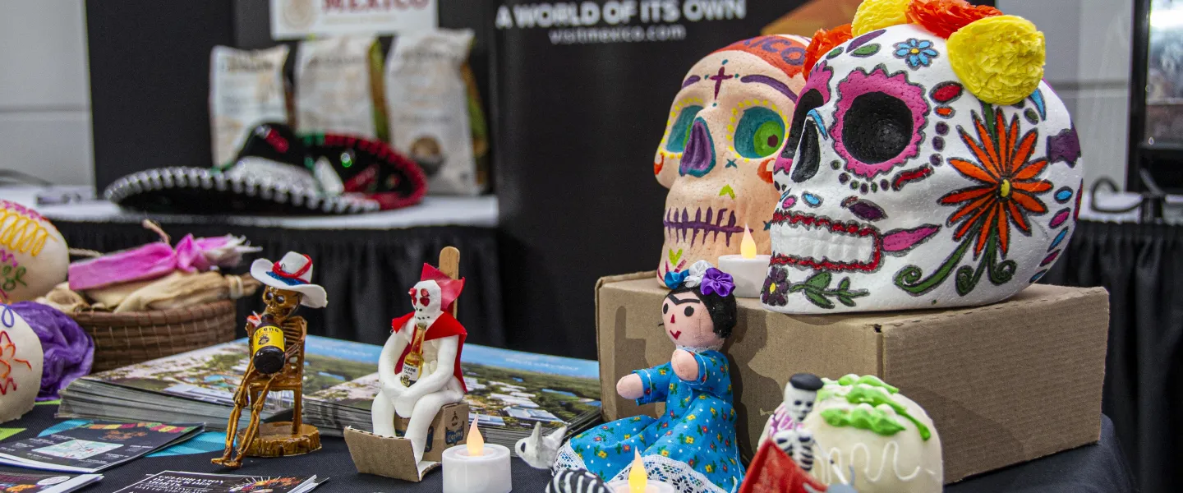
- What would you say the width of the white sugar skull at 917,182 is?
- about 17 centimetres
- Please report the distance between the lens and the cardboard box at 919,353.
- about 85 centimetres
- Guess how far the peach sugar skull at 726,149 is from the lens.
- about 106 centimetres
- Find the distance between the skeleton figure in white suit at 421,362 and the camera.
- about 95 centimetres
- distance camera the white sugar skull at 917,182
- about 87 centimetres
